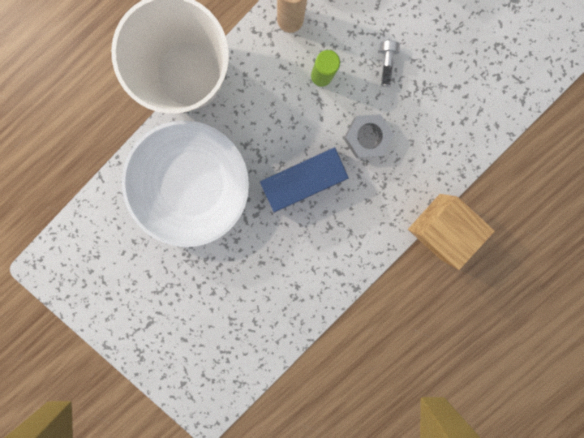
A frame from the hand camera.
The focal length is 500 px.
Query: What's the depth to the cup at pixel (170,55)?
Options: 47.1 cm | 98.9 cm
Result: 47.1 cm
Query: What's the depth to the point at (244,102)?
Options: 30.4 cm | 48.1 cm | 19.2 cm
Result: 48.1 cm
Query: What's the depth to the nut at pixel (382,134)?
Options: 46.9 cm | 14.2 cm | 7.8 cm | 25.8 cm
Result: 46.9 cm
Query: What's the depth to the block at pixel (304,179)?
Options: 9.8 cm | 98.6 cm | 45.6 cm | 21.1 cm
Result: 45.6 cm
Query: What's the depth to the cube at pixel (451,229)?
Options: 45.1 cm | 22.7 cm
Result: 45.1 cm
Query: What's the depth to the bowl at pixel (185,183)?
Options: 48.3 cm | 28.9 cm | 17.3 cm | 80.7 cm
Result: 48.3 cm
